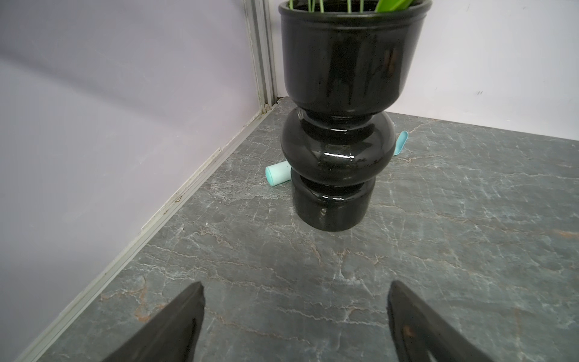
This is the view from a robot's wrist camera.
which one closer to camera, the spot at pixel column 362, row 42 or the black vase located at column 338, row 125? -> The spot at pixel column 362, row 42
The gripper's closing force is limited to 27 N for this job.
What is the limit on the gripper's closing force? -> 27 N
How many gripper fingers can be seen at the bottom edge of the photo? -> Two
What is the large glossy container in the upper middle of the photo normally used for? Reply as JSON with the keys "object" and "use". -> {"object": "plant pot or vase", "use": "holding plants or flowers"}
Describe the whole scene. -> A glossy black pot with a rounded bulge in its middle stands on a grey, marble-patterned surface, with green stems showing at its top. Something pale turquoise lies partly hidden behind it, and plain light-coloured walls rise at the left and back. Two dark gripper fingers reach in from the bottom edge.
